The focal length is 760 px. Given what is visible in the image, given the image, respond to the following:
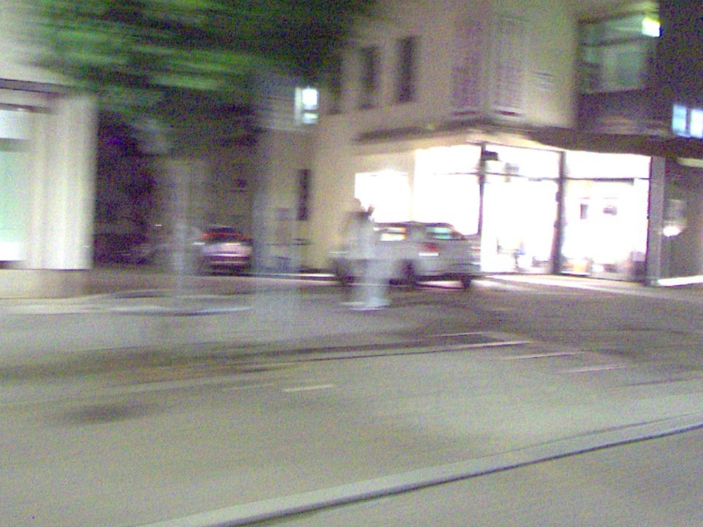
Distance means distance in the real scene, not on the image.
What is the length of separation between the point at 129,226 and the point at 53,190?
4399 centimetres

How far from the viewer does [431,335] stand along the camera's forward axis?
9.35 metres

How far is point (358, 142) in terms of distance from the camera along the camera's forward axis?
23.4 m

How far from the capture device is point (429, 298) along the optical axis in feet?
43.0

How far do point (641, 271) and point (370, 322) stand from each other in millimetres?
11225

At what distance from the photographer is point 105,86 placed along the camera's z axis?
6574mm

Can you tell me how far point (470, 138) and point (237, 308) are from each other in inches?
442

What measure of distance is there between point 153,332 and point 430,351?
302cm

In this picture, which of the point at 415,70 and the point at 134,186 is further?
the point at 134,186

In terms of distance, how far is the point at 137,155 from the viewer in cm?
5218

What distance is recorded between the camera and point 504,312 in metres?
11.9

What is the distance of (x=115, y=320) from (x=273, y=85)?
3.54 meters

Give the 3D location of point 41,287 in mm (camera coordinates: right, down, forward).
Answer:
(-4698, 360, 11047)

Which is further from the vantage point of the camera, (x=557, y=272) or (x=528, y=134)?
(x=557, y=272)

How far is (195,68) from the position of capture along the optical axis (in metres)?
6.25

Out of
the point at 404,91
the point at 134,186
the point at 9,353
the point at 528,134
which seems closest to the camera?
the point at 9,353

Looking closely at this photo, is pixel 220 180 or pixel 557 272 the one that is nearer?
pixel 557 272

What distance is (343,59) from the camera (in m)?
6.90

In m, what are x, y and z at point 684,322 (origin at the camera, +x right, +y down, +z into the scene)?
(4.77, 0.81, 12.15)

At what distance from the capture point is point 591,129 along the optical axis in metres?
19.2

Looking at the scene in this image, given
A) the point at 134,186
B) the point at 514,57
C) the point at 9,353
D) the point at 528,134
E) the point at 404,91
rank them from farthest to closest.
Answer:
the point at 134,186 → the point at 404,91 → the point at 514,57 → the point at 528,134 → the point at 9,353

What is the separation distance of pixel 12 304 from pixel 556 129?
14.0m

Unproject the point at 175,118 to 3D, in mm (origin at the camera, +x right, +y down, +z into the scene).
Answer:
(-1625, -1284, 6841)
